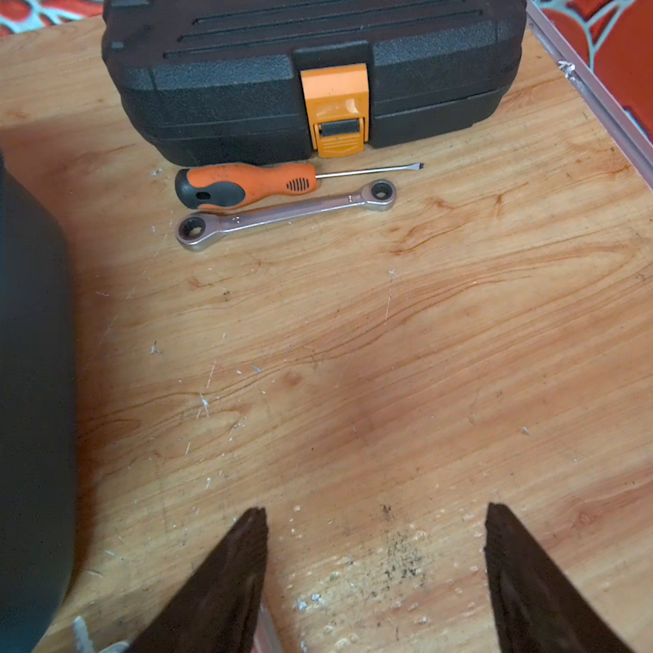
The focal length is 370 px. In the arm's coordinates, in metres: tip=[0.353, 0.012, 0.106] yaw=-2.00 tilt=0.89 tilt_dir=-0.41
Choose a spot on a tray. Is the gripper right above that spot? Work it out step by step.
Tray: at (24, 339)
Where the gripper would land: (383, 514)
Error right in the image ≈ -0.147 m
Error up in the image ≈ 0.060 m
Image right, in the arm's axes = (cos(yaw), sin(yaw)) = (cos(-2.00), sin(-2.00)) = (-0.416, -0.909)
Image up, in the arm's axes = (-sin(yaw), cos(yaw)) = (0.909, -0.416)
Move = error right × image right + error up × image up = -0.147 × (-0.416, -0.909) + 0.060 × (0.909, -0.416) = (0.116, 0.109) m
New position = tip + move = (0.353, 0.012) + (0.116, 0.109) = (0.469, 0.121) m
Length of the move = √(0.116² + 0.109²) = 0.159 m
Lined up (within 0.02 m)? 0.159 ≥ 0.02, so no
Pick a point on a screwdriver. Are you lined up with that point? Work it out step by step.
Screwdriver: at (246, 184)
Where the gripper would land: (383, 514)
Error right in the image ≈ -0.084 m
Error up in the image ≈ 0.168 m
Image right, in the arm's axes = (cos(yaw), sin(yaw)) = (cos(-2.00), sin(-2.00)) = (-0.416, -0.909)
Image up, in the arm's axes = (-sin(yaw), cos(yaw)) = (0.909, -0.416)
Move = error right × image right + error up × image up = -0.084 × (-0.416, -0.909) + 0.168 × (0.909, -0.416) = (0.188, 0.006) m
New position = tip + move = (0.353, 0.012) + (0.188, 0.006) = (0.541, 0.018) m
Length of the move = √(0.188² + 0.006²) = 0.188 m
Lined up (within 0.02 m)? 0.188 ≥ 0.02, so no
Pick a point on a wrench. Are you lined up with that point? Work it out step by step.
Wrench: at (284, 215)
Where the gripper would land: (383, 514)
Error right in the image ≈ -0.064 m
Error up in the image ≈ 0.159 m
Image right, in the arm's axes = (cos(yaw), sin(yaw)) = (cos(-2.00), sin(-2.00)) = (-0.416, -0.909)
Image up, in the arm's axes = (-sin(yaw), cos(yaw)) = (0.909, -0.416)
Move = error right × image right + error up × image up = -0.064 × (-0.416, -0.909) + 0.159 × (0.909, -0.416) = (0.171, -0.008) m
New position = tip + move = (0.353, 0.012) + (0.171, -0.008) = (0.524, 0.004) m
Length of the move = √(0.171² + (-0.008)²) = 0.171 m
Lined up (within 0.02 m)? 0.171 ≥ 0.02, so no
